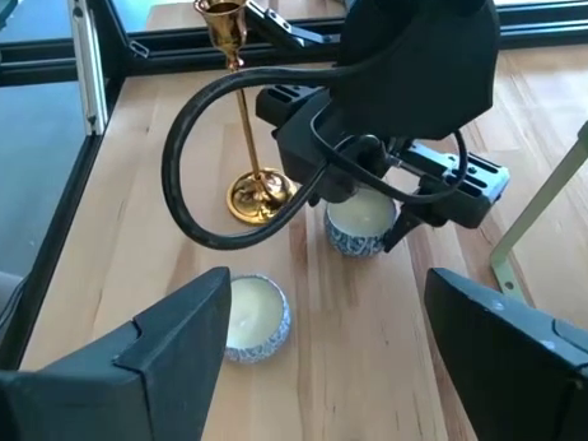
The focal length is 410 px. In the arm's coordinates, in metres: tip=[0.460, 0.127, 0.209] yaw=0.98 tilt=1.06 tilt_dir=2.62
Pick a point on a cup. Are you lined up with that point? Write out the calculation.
Cup: at (259, 309)
Where the gripper would land if lowered straight down: below the image
Error right in the image: about -0.062 m
Error up in the image: about 0.083 m
Image right, in the arm's axes = (cos(yaw), sin(yaw)) = (cos(0.98), sin(0.98)) = (0.557, 0.830)
Image up, in the arm's axes = (-sin(yaw), cos(yaw)) = (-0.830, 0.557)
Move = error right * image right + error up * image up = -0.062 * (0.557, 0.830) + 0.083 * (-0.830, 0.557) = (-0.103, -0.005) m
Goal = tip + move = (0.460, 0.127) + (-0.103, -0.005) = (0.357, 0.122) m
Distance to move = sqrt((-0.103)^2 + (-0.005)^2) = 0.103 m
Lined up (within 0.02 m)? 0.103 >= 0.02, so no
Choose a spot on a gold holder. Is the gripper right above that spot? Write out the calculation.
Gold holder: at (261, 191)
Where the gripper would land if lowered straight down: below the image
Error right in the image: about -0.068 m
Error up in the image: about 0.206 m
Image right, in the arm's axes = (cos(yaw), sin(yaw)) = (cos(0.98), sin(0.98)) = (0.557, 0.830)
Image up, in the arm's axes = (-sin(yaw), cos(yaw)) = (-0.830, 0.557)
Move = error right * image right + error up * image up = -0.068 * (0.557, 0.830) + 0.206 * (-0.830, 0.557) = (-0.209, 0.058) m
Goal = tip + move = (0.460, 0.127) + (-0.209, 0.058) = (0.251, 0.185) m
Distance to move = sqrt((-0.209)^2 + 0.058^2) = 0.217 m
Lined up (within 0.02 m)? 0.217 >= 0.02, so no
